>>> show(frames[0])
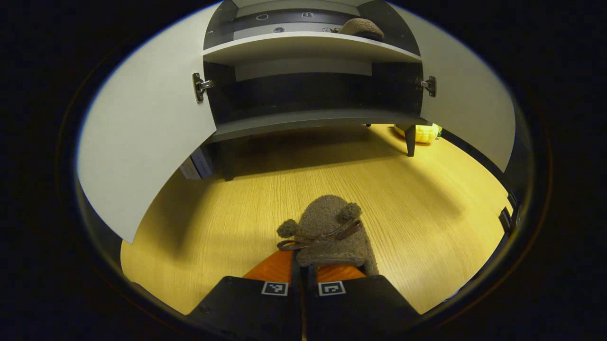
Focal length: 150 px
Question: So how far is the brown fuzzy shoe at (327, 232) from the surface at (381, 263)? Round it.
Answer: 11 centimetres

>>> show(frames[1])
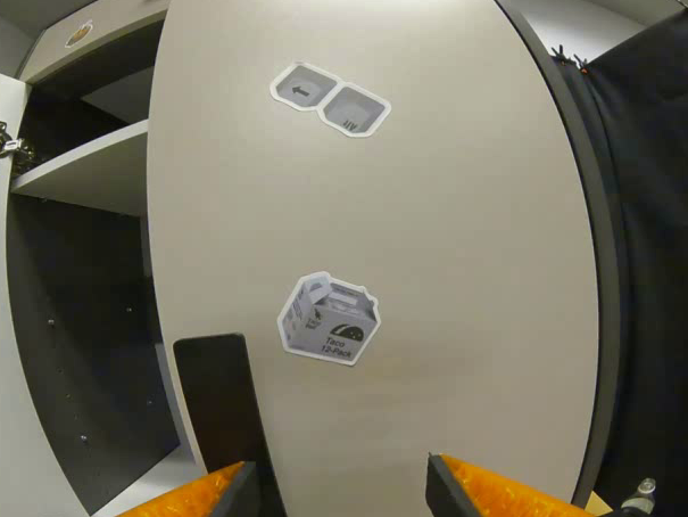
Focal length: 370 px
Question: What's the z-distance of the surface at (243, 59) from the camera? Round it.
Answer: 18 centimetres

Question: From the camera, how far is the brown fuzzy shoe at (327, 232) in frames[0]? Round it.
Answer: 12 centimetres

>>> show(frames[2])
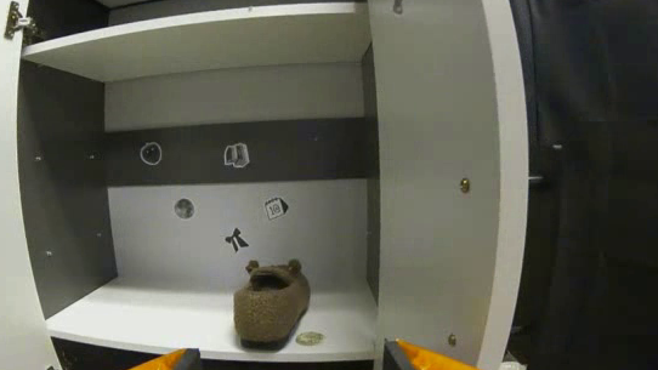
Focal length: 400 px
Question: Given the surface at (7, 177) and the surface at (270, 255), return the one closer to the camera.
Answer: the surface at (7, 177)

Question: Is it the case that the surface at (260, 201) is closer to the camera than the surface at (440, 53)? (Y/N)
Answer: N

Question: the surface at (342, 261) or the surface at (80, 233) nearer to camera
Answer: the surface at (80, 233)

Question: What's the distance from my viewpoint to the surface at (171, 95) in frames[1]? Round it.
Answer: 18 centimetres

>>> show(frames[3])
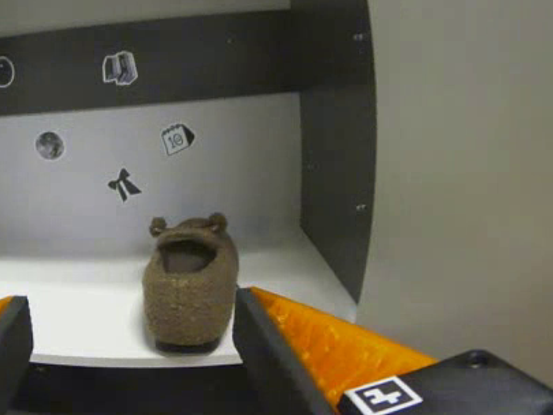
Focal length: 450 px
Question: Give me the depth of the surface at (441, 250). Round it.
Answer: 25 centimetres

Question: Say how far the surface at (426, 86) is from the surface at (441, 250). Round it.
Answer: 11 centimetres

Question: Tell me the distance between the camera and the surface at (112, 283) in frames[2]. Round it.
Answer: 65 centimetres

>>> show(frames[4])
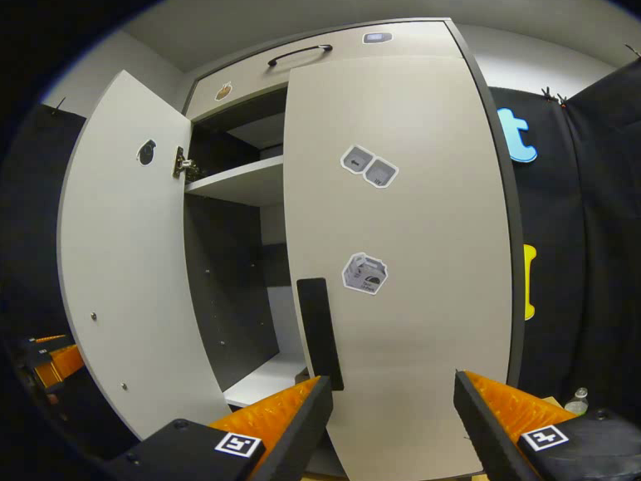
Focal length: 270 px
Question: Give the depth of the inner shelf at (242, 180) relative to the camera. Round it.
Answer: 44 centimetres

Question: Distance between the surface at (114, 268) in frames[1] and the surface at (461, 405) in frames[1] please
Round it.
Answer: 49 centimetres

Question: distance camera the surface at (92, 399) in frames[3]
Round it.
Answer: 50 centimetres

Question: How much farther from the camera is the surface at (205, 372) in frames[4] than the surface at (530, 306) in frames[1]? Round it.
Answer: 23 centimetres

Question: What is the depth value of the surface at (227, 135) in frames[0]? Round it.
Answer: 23 centimetres

